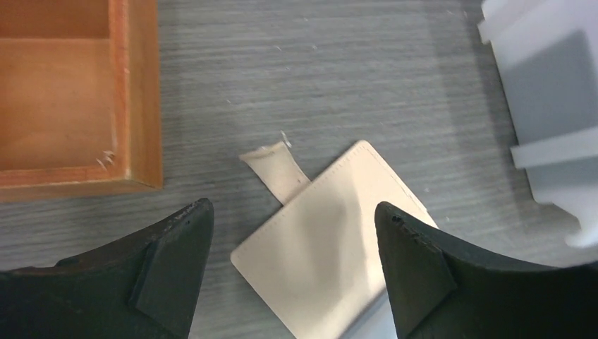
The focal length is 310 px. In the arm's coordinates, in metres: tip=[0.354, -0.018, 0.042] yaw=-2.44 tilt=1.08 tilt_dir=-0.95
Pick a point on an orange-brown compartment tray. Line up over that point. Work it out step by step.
Orange-brown compartment tray: at (144, 106)
Going straight down, the gripper lands at: (287, 211)
Gap right in the picture ≈ -0.073 m
Gap up in the picture ≈ 0.047 m
Picture right, in the arm's axes = (cos(yaw), sin(yaw)) = (cos(-2.44), sin(-2.44)) = (-0.764, -0.645)
Picture up, in the arm's axes = (-sin(yaw), cos(yaw)) = (0.645, -0.764)
Move = gap right × picture right + gap up × picture up = -0.073 × (-0.764, -0.645) + 0.047 × (0.645, -0.764) = (0.086, 0.011) m
Target = tip + move = (0.354, -0.018) + (0.086, 0.011) = (0.440, -0.007) m
Length of the move = √(0.086² + 0.011²) = 0.087 m
Already lined up (within 0.02 m)? 0.087 ≥ 0.02, so no
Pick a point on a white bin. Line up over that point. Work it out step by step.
White bin: at (550, 106)
Going straight down, the gripper lands at: (287, 211)
Gap right in the picture ≈ 0.151 m
Gap up in the picture ≈ 0.061 m
Picture right, in the arm's axes = (cos(yaw), sin(yaw)) = (cos(-2.44), sin(-2.44)) = (-0.764, -0.645)
Picture up, in the arm's axes = (-sin(yaw), cos(yaw)) = (0.645, -0.764)
Move = gap right × picture right + gap up × picture up = 0.151 × (-0.764, -0.645) + 0.061 × (0.645, -0.764) = (-0.076, -0.144) m
Target = tip + move = (0.354, -0.018) + (-0.076, -0.144) = (0.278, -0.162) m
Length of the move = √((-0.076)² + (-0.144)²) = 0.163 m
Already lined up (within 0.02 m)? 0.163 ≥ 0.02, so no
